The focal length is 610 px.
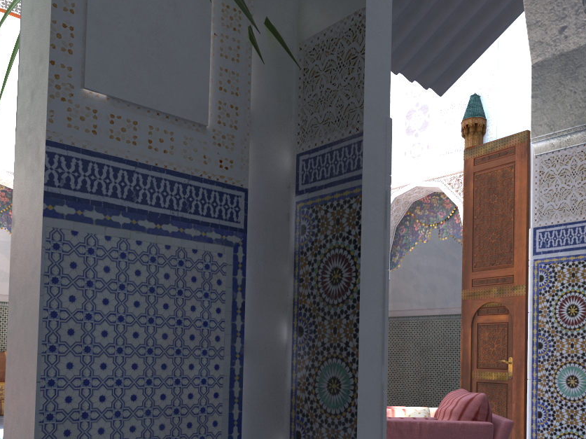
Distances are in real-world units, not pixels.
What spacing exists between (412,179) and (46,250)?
476cm

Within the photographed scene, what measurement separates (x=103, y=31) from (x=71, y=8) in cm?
6

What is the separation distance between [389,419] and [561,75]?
165cm

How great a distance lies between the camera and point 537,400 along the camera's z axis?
1.99 metres

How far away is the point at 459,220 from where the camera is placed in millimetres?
5450

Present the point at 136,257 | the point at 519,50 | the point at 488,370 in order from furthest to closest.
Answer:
the point at 519,50 → the point at 488,370 → the point at 136,257

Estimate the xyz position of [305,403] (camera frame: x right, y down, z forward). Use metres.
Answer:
(0.03, 0.40, 1.29)

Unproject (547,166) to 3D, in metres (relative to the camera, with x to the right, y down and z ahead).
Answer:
(0.86, -0.18, 2.15)

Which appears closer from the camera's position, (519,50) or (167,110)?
(167,110)

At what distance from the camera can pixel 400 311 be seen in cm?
830

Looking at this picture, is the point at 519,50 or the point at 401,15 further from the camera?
the point at 519,50

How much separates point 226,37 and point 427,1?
1550 millimetres

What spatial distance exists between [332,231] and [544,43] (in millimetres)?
1308

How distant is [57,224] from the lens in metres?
1.06

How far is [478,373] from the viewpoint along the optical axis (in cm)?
461

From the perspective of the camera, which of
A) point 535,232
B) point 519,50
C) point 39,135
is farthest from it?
point 519,50

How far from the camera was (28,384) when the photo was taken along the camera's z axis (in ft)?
2.86

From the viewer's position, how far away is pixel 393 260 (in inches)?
234

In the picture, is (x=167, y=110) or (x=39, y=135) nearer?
(x=39, y=135)

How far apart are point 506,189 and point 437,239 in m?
3.38

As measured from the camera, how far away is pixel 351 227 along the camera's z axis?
128 cm

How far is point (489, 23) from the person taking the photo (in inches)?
113

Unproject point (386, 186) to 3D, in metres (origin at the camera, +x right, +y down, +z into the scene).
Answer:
(0.18, -0.06, 1.20)
